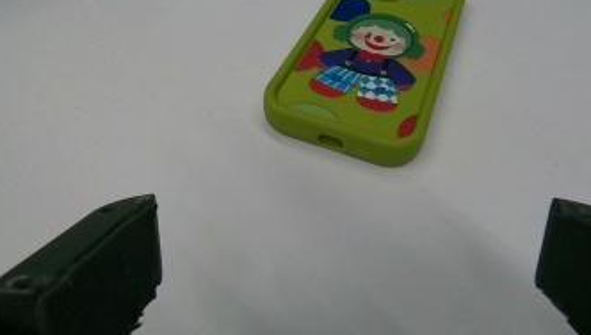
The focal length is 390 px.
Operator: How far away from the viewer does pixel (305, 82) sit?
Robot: About 18.7 cm from the camera.
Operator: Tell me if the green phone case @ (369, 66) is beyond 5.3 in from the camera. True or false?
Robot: True
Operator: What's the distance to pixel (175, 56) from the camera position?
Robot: That's 21.8 cm.
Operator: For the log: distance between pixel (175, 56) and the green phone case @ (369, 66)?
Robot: Somewhere around 10.7 cm.
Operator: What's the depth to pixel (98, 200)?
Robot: Somewhere near 16.3 cm.
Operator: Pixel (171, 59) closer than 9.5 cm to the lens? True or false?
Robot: False
